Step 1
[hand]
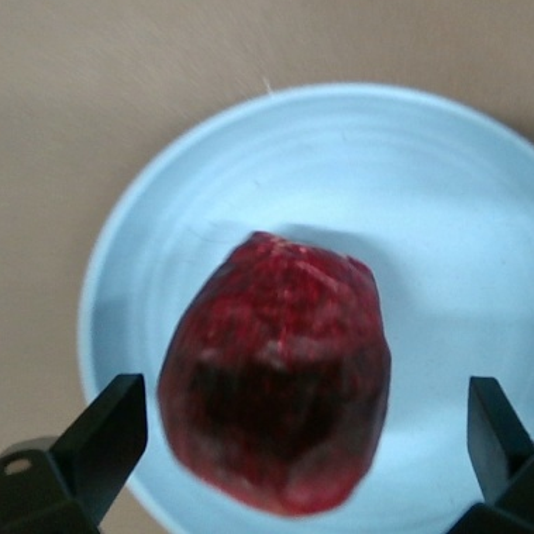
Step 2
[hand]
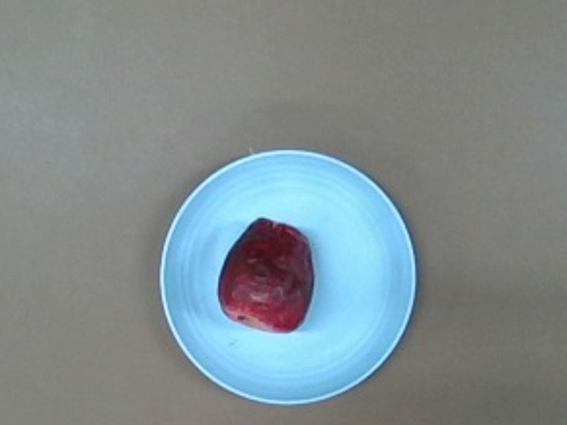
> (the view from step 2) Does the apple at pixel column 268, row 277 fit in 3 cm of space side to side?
no
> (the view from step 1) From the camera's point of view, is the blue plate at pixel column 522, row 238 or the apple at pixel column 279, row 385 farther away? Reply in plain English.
Comparing how far the apple at pixel column 279, row 385 and the blue plate at pixel column 522, row 238 are from the camera, the farther is the blue plate.
